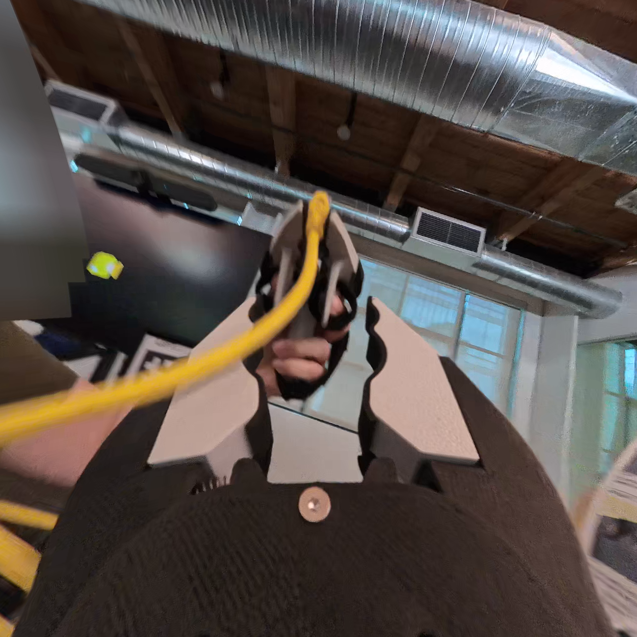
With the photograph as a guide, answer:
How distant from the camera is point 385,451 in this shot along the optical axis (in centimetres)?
6.9

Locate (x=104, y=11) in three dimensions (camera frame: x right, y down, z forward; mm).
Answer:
(-1813, -2595, 2259)

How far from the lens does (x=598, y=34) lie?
152.9 centimetres

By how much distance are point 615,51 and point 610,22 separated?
182mm

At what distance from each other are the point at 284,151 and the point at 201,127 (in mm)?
1221

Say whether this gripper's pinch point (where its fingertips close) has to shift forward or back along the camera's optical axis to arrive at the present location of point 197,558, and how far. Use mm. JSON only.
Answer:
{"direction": "back", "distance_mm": 110}

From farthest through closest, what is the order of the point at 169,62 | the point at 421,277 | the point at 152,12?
1. the point at 421,277
2. the point at 169,62
3. the point at 152,12

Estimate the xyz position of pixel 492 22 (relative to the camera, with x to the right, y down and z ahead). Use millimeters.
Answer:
(804, -1364, 1232)

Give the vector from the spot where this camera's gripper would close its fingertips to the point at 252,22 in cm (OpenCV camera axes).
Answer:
(-35.1, -156.9, 127.1)

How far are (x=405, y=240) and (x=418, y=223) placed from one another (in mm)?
183

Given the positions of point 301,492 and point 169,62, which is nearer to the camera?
point 301,492

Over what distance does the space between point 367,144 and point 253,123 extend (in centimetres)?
123.7

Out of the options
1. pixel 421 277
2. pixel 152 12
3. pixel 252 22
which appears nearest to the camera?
pixel 252 22

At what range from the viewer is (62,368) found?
0.34 m

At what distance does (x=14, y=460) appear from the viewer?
10.60 inches

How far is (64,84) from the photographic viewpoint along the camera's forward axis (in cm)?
280.9

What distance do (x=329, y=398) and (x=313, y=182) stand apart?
251.0 centimetres

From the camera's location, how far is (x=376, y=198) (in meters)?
3.14

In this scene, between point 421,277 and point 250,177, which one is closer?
point 250,177

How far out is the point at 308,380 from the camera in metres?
0.23

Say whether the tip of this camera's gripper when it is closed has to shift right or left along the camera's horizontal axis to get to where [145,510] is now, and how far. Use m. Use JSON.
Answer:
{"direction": "left", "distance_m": 0.032}

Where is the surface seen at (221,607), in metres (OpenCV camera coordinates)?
(-0.014, 0.042, 0.039)

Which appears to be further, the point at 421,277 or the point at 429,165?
the point at 421,277

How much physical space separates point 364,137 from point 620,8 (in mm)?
1664

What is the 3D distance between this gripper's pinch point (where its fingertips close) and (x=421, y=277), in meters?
3.58

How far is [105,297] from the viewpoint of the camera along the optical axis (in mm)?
1545

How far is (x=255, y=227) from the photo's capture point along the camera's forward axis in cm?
305.5
